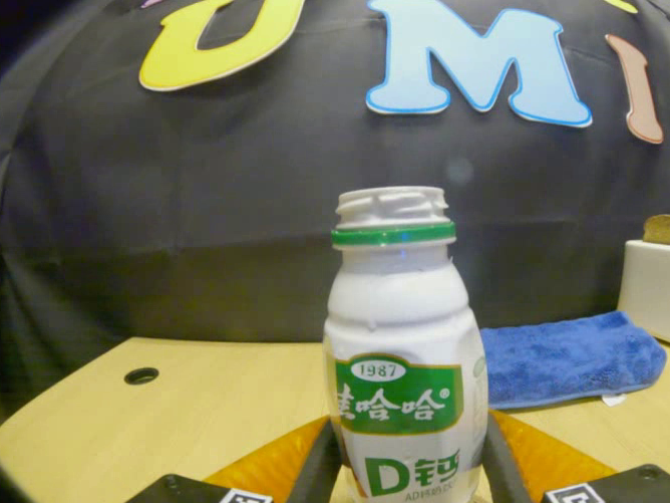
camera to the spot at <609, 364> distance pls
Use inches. Roughly 8.8 in from the viewpoint.
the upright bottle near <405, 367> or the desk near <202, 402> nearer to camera Pretty sure it's the upright bottle.
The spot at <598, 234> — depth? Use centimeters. 39.7 cm or so.
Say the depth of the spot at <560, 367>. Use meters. Close to 0.248 m.
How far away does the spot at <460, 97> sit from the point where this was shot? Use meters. Roughly 0.402 m from the viewpoint.
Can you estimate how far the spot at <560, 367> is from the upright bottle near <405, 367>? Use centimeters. 28.1 cm
